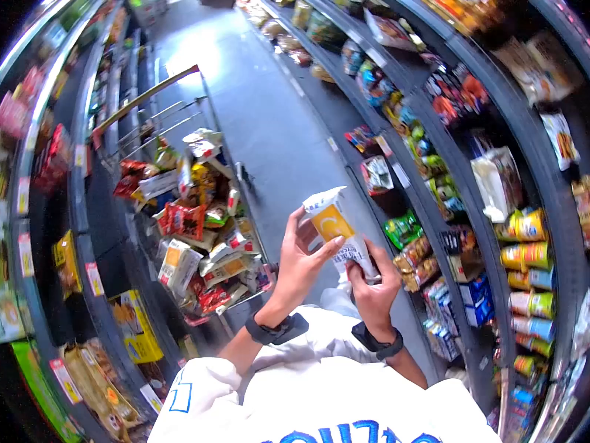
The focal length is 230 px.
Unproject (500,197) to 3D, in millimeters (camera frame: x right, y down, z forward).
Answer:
(621, -77, 470)

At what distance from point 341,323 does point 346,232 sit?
255 millimetres

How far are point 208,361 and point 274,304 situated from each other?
0.15m

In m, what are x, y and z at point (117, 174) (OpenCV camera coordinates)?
(-0.643, -0.171, 0.616)

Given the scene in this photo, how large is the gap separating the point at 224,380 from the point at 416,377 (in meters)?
0.35

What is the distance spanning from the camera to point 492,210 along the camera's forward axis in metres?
0.51

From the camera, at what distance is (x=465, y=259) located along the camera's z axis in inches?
27.01

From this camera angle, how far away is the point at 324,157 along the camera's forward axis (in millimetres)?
1353

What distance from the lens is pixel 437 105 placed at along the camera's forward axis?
0.58 meters

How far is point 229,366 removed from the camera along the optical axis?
0.957 feet

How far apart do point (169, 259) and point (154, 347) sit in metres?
0.36

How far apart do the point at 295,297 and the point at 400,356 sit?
0.22 meters

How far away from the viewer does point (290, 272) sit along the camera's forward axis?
0.29 m

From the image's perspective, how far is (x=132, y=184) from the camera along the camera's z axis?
0.62 meters

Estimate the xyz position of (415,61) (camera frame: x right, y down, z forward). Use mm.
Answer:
(472, -645, 635)

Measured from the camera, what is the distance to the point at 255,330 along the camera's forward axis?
0.29 metres

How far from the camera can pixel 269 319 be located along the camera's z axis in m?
0.29
